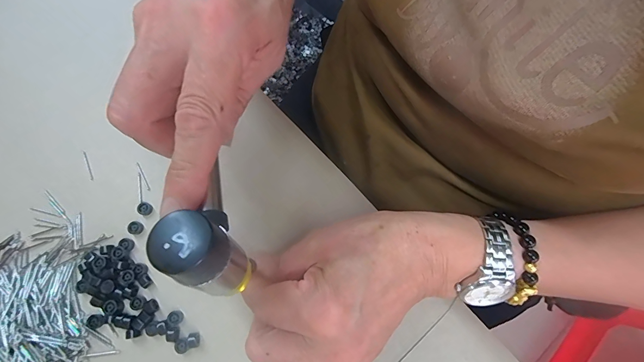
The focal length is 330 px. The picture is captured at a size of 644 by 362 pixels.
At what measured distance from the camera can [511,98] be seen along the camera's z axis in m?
0.153

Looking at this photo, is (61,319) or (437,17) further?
(61,319)

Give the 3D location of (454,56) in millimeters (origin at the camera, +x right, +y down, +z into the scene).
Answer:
(69, -64, 171)

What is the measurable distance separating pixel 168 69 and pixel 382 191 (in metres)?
0.194

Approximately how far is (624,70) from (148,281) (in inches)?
11.05

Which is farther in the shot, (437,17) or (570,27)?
(437,17)

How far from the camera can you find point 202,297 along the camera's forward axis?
0.225 meters

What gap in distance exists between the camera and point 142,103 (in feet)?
0.444

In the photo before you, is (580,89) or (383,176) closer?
(580,89)

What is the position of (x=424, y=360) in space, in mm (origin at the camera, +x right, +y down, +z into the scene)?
(66, 115, 211)

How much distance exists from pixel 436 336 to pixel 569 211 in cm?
12.1

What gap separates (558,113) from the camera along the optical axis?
0.473 ft

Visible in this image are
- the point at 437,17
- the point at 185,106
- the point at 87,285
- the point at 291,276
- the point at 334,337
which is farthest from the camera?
the point at 87,285

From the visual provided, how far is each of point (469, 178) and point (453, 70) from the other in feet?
0.336

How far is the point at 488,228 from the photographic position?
0.193 meters

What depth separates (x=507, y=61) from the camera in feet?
0.497

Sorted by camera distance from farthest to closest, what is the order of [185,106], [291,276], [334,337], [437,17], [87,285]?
1. [87,285]
2. [291,276]
3. [437,17]
4. [334,337]
5. [185,106]

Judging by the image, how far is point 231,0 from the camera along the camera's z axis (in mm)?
134

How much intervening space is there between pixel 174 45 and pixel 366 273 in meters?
0.136

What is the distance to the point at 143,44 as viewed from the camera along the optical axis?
0.132 m

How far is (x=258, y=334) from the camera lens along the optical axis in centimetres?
17.7

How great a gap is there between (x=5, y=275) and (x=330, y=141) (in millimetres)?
258

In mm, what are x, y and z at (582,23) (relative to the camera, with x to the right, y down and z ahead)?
(114, -69, 144)
